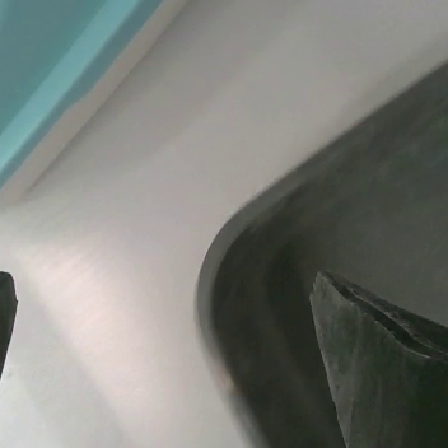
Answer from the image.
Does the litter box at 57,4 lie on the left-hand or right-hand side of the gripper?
left

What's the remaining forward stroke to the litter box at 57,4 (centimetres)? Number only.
11

